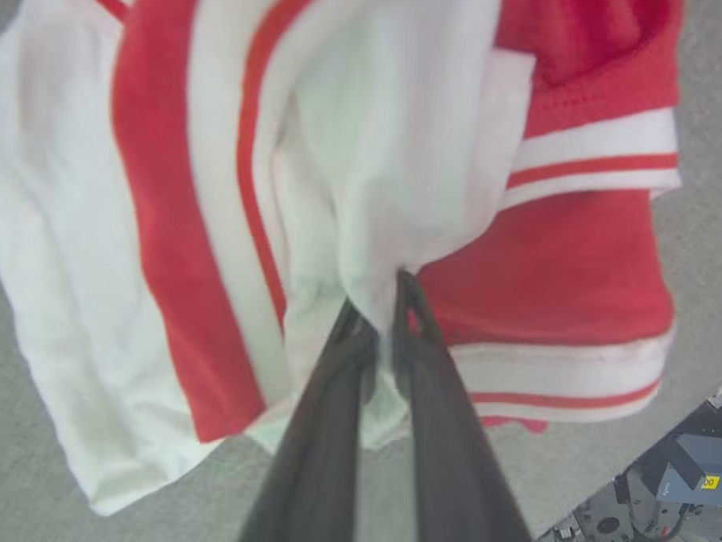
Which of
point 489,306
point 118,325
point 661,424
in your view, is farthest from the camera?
point 661,424

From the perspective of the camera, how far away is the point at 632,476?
416 mm

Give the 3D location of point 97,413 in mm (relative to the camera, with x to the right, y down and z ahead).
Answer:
(-88, 48, 138)

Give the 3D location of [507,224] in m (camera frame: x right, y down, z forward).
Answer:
(0.040, -0.013, 0.102)

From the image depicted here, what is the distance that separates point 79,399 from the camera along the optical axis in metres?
0.136

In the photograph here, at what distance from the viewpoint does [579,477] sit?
15.9 cm

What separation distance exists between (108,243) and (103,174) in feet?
0.066

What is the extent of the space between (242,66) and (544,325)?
103 millimetres

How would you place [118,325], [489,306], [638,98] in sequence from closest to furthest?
[638,98], [489,306], [118,325]

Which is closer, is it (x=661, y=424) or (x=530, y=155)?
(x=530, y=155)

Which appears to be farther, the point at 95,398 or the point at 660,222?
the point at 95,398

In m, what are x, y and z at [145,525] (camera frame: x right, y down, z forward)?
(-0.086, 0.102, 0.164)

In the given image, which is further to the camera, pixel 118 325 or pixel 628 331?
pixel 118 325

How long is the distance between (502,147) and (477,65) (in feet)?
0.065

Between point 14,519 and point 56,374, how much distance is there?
0.090 meters

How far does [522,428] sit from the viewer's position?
148mm

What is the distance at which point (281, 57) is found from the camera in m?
0.095

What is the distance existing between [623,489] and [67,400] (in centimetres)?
52.7

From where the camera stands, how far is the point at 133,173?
4.29 inches

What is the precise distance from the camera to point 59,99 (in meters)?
0.105

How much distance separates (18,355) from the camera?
14.2 cm

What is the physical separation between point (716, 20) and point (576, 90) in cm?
5.8

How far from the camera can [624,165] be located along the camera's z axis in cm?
8.7
